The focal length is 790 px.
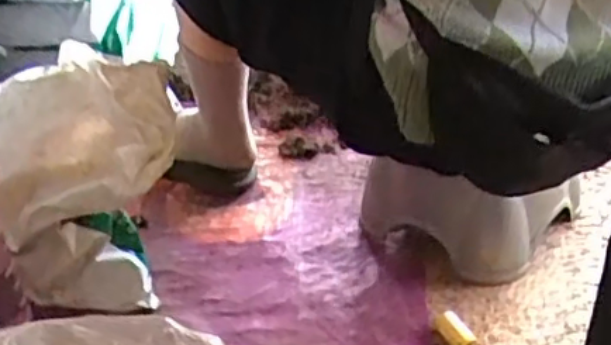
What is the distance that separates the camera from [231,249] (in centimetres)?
101.1

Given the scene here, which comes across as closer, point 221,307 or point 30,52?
point 221,307

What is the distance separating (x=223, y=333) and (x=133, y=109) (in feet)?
0.889

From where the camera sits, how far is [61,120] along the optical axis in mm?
900

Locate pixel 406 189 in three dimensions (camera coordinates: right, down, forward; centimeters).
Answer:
(11.4, 1.9, 89.3)

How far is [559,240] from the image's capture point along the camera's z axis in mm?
976

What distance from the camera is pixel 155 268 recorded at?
3.328 ft

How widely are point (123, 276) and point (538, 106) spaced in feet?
1.709

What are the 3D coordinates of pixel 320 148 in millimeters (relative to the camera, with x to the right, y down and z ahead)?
(22, -35, 1152)

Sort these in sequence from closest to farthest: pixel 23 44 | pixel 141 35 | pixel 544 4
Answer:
1. pixel 544 4
2. pixel 23 44
3. pixel 141 35

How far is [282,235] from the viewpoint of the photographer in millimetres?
1016

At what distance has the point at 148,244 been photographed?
1.036 metres

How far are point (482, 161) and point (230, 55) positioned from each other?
0.374 meters

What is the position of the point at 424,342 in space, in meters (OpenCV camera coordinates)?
(0.131, 0.187, 0.867)

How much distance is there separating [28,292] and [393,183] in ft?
1.442

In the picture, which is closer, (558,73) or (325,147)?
(558,73)

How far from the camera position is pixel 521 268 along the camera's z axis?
92.8 centimetres

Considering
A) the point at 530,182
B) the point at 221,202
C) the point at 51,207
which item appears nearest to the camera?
the point at 530,182

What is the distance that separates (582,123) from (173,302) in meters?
0.513

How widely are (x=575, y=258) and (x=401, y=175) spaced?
0.253 metres

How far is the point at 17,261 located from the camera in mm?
906

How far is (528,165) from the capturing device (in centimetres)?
75.0

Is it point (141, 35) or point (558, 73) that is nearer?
point (558, 73)
